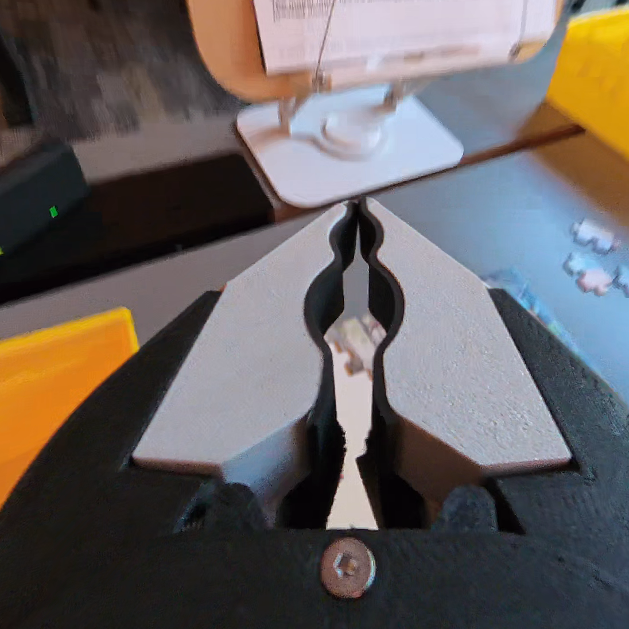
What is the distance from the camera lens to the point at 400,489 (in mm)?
309

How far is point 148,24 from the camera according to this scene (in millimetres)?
1962

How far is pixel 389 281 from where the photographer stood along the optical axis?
9.8cm

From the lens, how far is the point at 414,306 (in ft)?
0.299

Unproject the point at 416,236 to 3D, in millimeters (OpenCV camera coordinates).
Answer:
(26, -20, 109)

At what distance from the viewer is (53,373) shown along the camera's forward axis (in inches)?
10.53

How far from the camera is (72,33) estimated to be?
187.6 centimetres

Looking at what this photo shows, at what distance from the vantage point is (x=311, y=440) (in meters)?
0.077

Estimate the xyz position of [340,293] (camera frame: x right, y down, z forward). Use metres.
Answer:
(0.007, -0.006, 0.111)

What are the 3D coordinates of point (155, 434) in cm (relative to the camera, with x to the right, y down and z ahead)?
(-2.2, 1.7, 7.5)

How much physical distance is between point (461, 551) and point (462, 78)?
673mm

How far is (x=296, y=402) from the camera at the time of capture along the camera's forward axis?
0.076 metres

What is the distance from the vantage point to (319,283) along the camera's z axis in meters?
0.100
